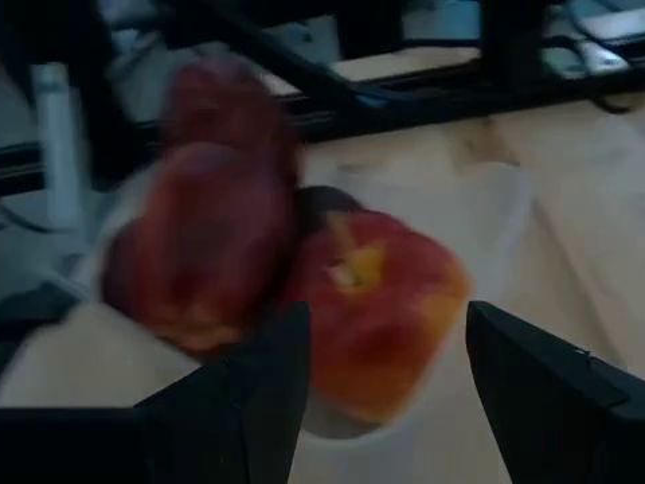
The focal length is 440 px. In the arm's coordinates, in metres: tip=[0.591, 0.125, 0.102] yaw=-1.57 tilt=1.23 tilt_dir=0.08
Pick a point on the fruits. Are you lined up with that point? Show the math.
Fruits: at (368, 309)
Spot straight below the gripper: (430, 480)
Offset right in the picture ≈ -0.010 m
Offset up in the picture ≈ 0.024 m
Picture right, in the arm's axes = (cos(yaw), sin(yaw)) = (cos(-1.57), sin(-1.57)) = (0.001, -1.000)
Picture up, in the arm's axes = (-sin(yaw), cos(yaw)) = (1.000, 0.001)
Move = offset right × picture right + offset up × picture up = -0.010 × (0.001, -1.000) + 0.024 × (1.000, 0.001) = (0.024, 0.010) m
Goal = tip + move = (0.591, 0.125) + (0.024, 0.010) = (0.615, 0.135) m
Distance to move = √(0.024² + 0.010²) = 0.026 m
Lined up (within 0.02 m)? 0.026 ≥ 0.02, so no
